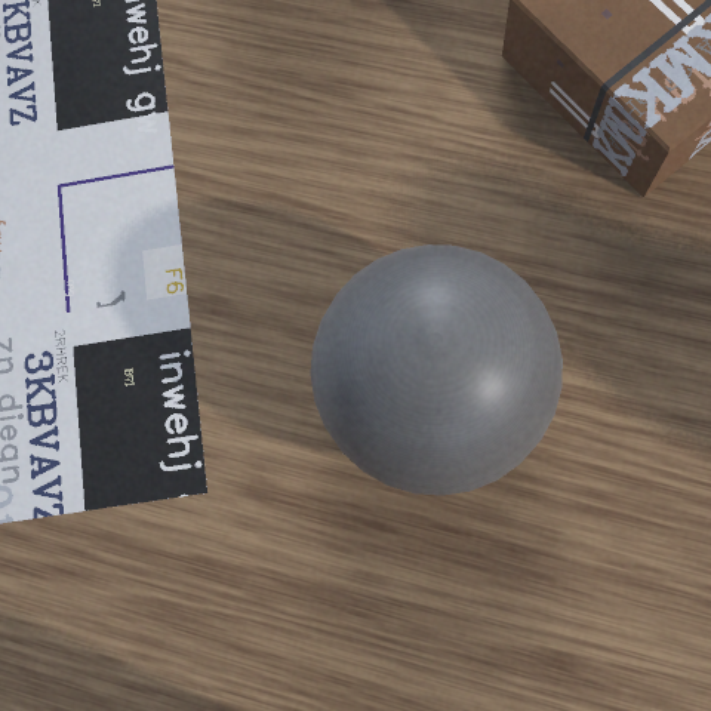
> How far forward is the ball near x=436, y=369, measured from the fingertips along where the gripper points? A rough figure will do.
About 95 mm.
> How far are you from the box near x=664, y=68? Measure from the fingertips. A rough figure will do.
About 185 mm.
> from the fingertips, is the surface at x=565, y=560 under 300 mm away
Yes.
